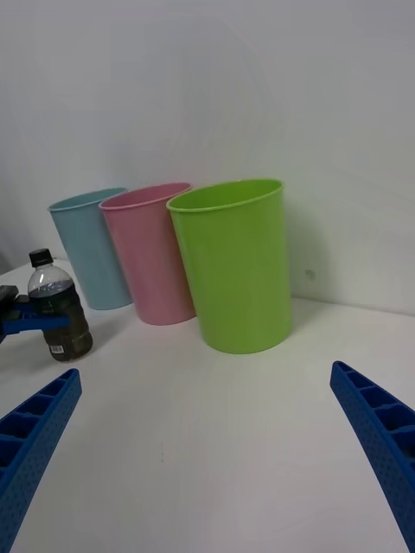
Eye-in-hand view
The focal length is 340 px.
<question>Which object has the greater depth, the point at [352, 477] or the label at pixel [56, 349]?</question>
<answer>The label at pixel [56, 349].</answer>
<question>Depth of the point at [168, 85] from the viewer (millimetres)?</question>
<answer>Around 582 millimetres.</answer>
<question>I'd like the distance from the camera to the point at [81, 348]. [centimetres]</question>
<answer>I'd say 56.5 centimetres.</answer>
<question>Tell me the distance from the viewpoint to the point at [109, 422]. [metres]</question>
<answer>Somewhere near 0.429 metres.</answer>
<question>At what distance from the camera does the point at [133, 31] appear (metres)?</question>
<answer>It's about 0.575 metres away.</answer>
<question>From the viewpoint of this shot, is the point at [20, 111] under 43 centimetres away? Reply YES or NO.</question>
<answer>NO.</answer>
